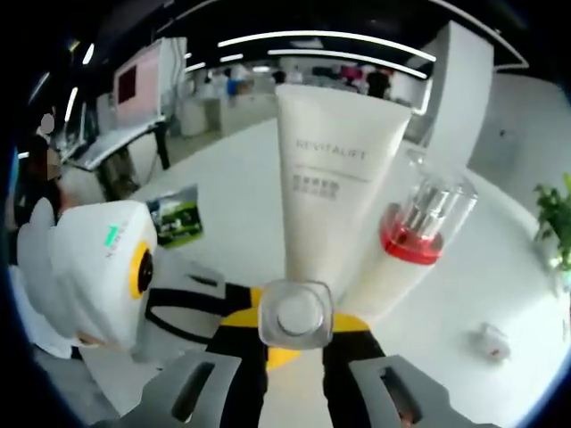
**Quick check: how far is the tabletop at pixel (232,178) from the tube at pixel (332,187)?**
32.4 centimeters.

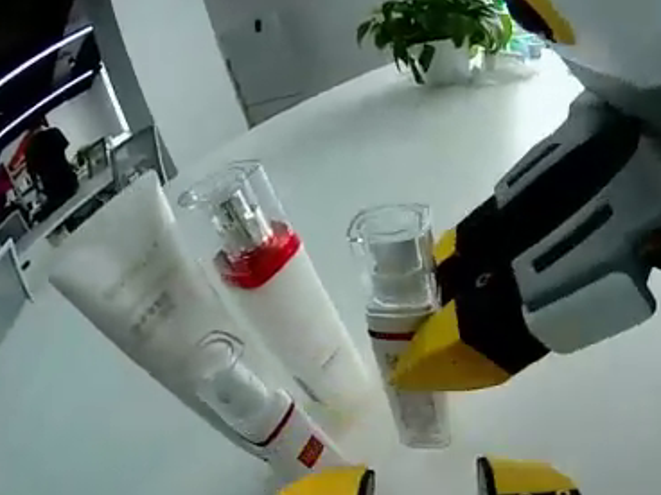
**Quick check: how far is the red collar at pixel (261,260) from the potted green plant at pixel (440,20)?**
85.6 centimeters.

